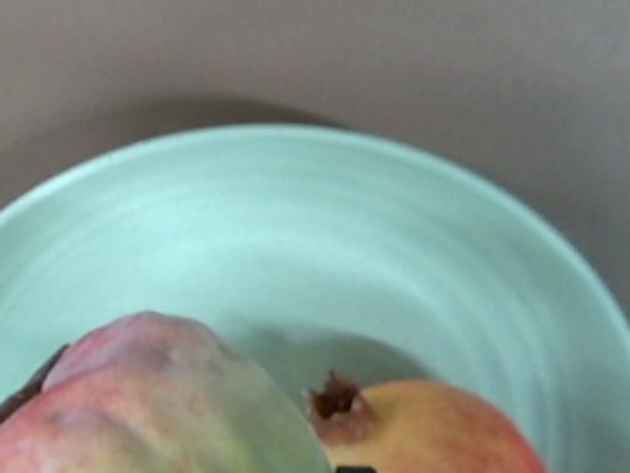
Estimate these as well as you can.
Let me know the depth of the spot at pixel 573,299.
Roughly 242 millimeters from the viewpoint.
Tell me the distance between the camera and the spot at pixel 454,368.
Maybe 260 millimeters.
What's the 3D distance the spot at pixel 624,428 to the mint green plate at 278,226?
Best guess: 114 millimeters.
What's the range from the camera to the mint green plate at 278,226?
Looks like 237 millimeters.
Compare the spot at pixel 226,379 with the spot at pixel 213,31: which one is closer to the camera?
Closer: the spot at pixel 226,379
